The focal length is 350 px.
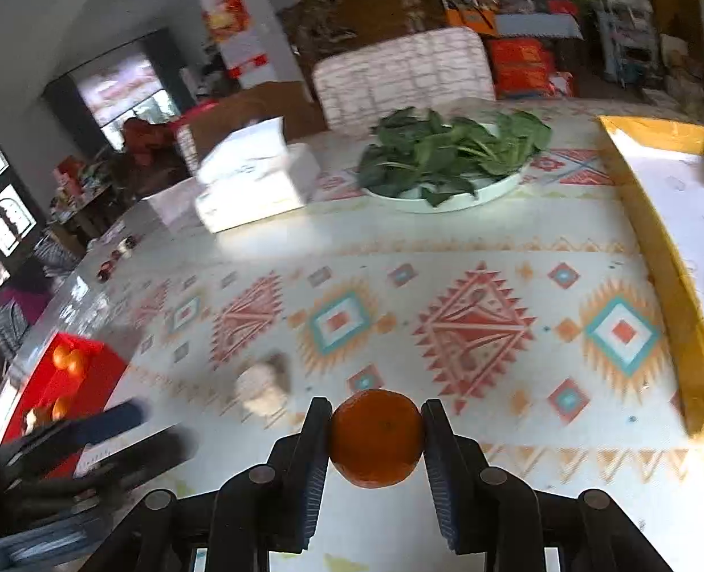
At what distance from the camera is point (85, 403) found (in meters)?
0.258

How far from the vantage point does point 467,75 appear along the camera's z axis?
0.661 metres

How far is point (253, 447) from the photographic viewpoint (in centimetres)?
19.1

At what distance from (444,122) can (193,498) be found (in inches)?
13.38

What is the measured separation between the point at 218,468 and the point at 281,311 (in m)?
0.131

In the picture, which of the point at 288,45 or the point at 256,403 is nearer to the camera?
the point at 256,403

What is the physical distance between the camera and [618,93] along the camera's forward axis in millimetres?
2070

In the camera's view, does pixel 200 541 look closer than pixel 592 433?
Yes

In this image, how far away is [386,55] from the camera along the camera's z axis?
0.687 metres

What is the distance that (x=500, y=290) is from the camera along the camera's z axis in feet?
0.685

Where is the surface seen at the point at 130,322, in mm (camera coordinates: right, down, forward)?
(-277, 39, 373)

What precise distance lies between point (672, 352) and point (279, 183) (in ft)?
1.249

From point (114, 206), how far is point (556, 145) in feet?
13.687

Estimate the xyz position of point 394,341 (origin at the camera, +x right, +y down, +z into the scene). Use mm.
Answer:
(26, 34, 212)

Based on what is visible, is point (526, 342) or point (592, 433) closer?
point (592, 433)

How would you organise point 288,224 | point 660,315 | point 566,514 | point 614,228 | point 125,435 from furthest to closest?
1. point 288,224
2. point 125,435
3. point 614,228
4. point 660,315
5. point 566,514

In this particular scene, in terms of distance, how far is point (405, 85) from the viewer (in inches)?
28.18

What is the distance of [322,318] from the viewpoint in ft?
0.821

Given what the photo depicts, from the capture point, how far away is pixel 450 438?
0.087 m

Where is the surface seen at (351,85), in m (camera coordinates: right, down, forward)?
(-0.008, -0.486, 0.748)

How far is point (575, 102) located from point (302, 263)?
0.476 metres

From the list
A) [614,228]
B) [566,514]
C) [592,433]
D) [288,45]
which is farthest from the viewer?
[288,45]

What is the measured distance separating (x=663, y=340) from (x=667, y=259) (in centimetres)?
4.6
